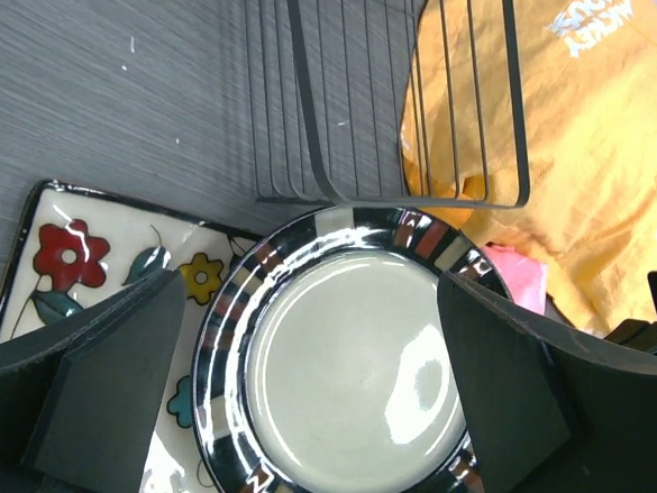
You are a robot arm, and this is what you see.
(1) If I wanted my jaws lined up with the dish rack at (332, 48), how far would I slide sideways?
Solution: 0.018m right
(2) How far in front of the tool tip does the plate at (325, 391) sit along the approach axis, ignoring sideways offset?
(a) 0.072m (b) 0.017m (c) 0.035m
Solution: (b) 0.017m
(3) If the gripper moves 0.4m in the direction it points, is it still short of the dish rack, or not?
(a) No (b) Yes
Solution: (a) No
